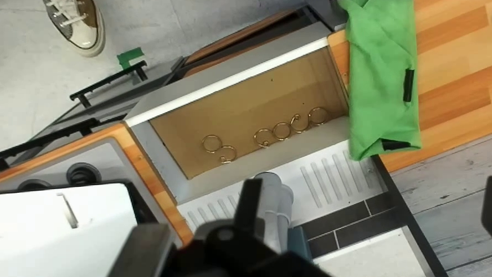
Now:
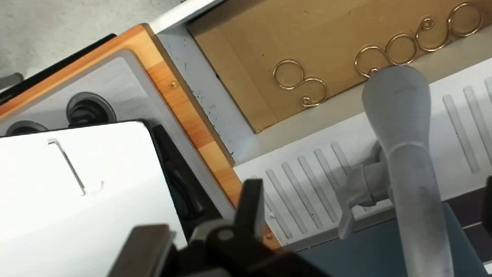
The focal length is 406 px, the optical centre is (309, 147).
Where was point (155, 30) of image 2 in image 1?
[130, 125]
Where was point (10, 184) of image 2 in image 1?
[22, 221]
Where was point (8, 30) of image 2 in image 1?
out of view
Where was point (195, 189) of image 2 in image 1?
[151, 220]
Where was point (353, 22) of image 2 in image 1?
[252, 115]
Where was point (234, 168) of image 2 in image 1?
[177, 207]
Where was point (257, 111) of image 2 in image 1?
[190, 165]
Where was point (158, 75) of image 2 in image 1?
[130, 152]
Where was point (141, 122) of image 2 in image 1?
[122, 183]
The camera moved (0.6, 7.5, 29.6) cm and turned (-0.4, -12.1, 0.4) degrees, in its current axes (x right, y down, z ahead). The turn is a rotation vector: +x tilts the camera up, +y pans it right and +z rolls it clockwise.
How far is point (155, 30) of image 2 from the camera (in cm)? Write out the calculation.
Same point in image 1: (130, 125)
Lens distortion: small
With the camera's turn undone = (130, 125) rotated by (0.4, 12.1, -0.4) degrees = (225, 125)
Shift in y = 125 - 30 = 95 px
Pixels from centre = 125 - 147 = -22 px
Depth = (focal length * move down - pixels from centre * move ahead) / shift = (406 * 7.5 - (-22) * 29.6) / 95 = (3045 - (-651.2)) / 95 = 3696.2 / 95 = 38.9 cm
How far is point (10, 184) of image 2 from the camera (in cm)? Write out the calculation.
Same point in image 1: (22, 221)
Lens distortion: small
With the camera's turn undone = (22, 221) rotated by (0.4, 12.1, -0.4) degrees = (136, 211)
Shift in x = 136 - 10 = 126 px
Pixels from centre = 136 - 309 = -173 px
Depth = (focal length * move right - pixels from centre * move ahead) / shift = (406 * 0.6 - (-173) * 29.6) / 126 = (243.6 - (-5120.8)) / 126 = 5364.4 / 126 = 42.6 cm
